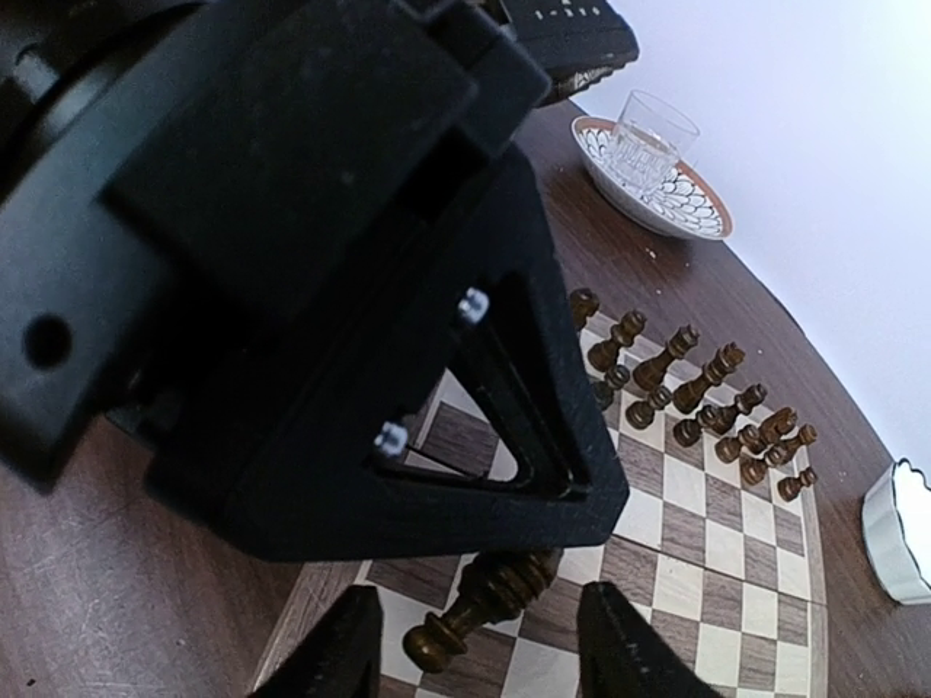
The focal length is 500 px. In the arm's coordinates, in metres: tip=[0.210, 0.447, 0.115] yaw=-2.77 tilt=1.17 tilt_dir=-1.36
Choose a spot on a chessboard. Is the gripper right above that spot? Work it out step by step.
Chessboard: pixel (716, 559)
Spot straight below the gripper: (480, 609)
Error right in the picture ≈ 0.159 m
Error up in the picture ≈ 0.040 m
Picture right, in the arm's axes = (cos(yaw), sin(yaw)) = (cos(-2.77), sin(-2.77)) = (-0.932, -0.363)
Picture up, in the arm's axes = (-sin(yaw), cos(yaw)) = (0.363, -0.932)
Move = error right · picture right + error up · picture up = 0.159 · (-0.932, -0.363) + 0.040 · (0.363, -0.932) = (-0.134, -0.095) m
New position = tip + move = (0.210, 0.447) + (-0.134, -0.095) = (0.076, 0.352) m
Distance to move = √((-0.134)² + (-0.095)²) = 0.164 m
Lined up (within 0.02 m)? 0.164 ≥ 0.02, so no
